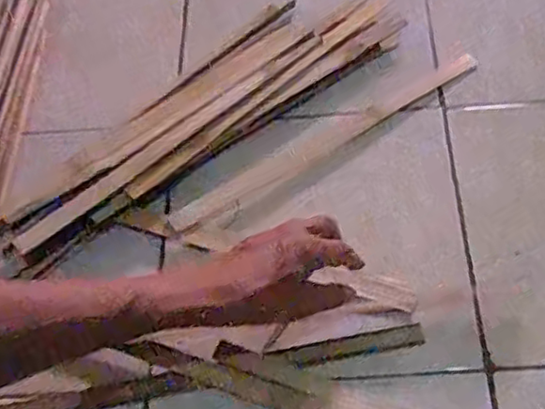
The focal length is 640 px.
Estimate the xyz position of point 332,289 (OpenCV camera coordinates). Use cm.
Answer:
(5.4, 7.6, 57.0)

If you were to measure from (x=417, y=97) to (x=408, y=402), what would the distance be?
1.090ft

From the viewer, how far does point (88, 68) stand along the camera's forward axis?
96.5cm

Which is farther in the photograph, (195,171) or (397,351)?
(195,171)

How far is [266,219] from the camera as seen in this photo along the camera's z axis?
0.633 m

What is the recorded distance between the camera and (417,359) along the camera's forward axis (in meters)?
0.542

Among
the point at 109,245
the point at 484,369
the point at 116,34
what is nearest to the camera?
the point at 484,369

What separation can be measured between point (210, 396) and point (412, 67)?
413mm

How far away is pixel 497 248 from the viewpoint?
591 millimetres

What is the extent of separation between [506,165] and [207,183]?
1.004 ft

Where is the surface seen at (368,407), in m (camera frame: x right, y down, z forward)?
(0.082, 0.174, 0.530)

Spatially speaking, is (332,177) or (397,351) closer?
(397,351)

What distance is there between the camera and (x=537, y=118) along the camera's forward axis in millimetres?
664

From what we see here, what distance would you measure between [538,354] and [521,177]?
0.598 ft

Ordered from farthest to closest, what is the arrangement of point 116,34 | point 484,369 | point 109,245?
point 116,34 > point 109,245 > point 484,369

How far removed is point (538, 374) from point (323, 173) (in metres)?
0.283

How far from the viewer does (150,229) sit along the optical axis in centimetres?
63.3

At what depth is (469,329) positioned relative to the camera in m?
0.544

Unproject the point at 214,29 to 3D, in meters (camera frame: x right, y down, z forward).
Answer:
(-0.087, -0.266, 1.000)

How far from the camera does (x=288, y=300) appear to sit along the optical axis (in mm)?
568

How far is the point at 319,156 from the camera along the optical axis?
0.664 metres

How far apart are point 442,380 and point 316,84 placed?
342mm

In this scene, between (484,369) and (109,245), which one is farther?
(109,245)
